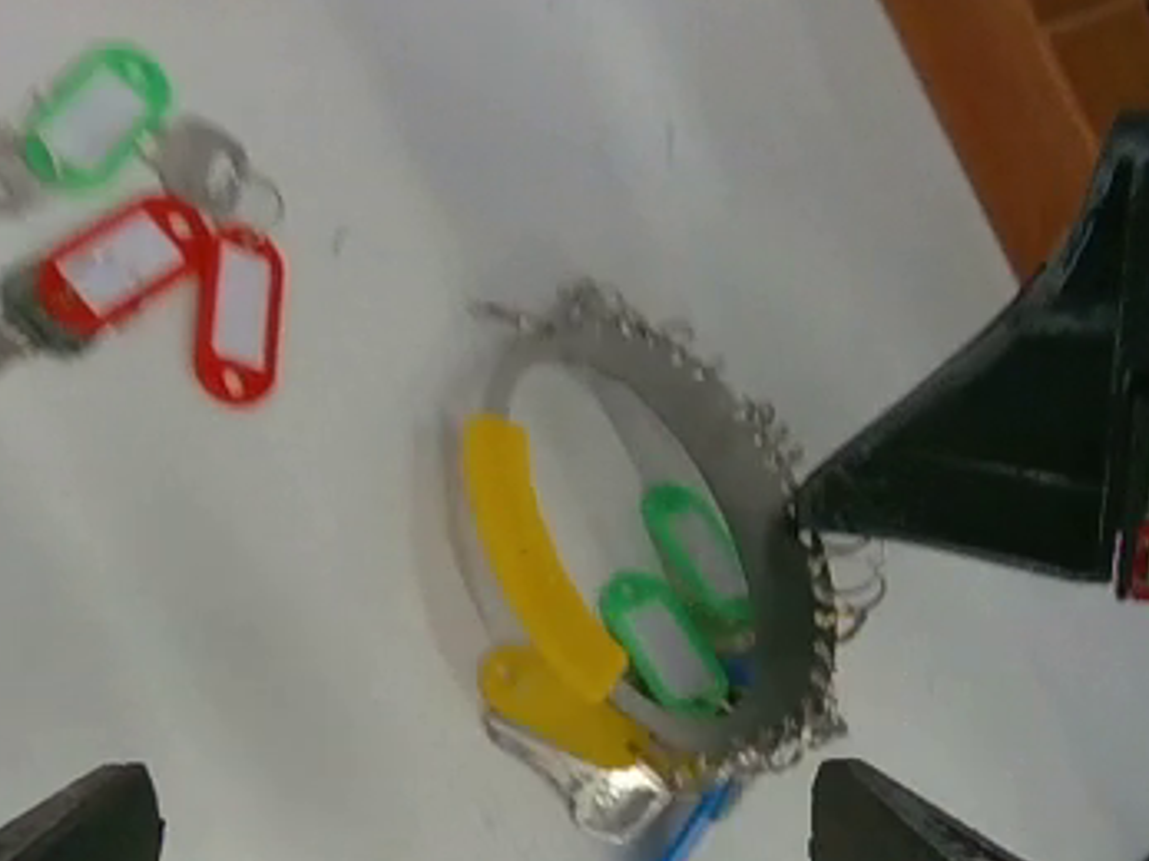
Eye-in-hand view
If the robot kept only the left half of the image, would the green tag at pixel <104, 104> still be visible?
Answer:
yes
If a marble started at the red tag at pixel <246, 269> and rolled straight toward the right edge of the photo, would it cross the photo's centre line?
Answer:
yes
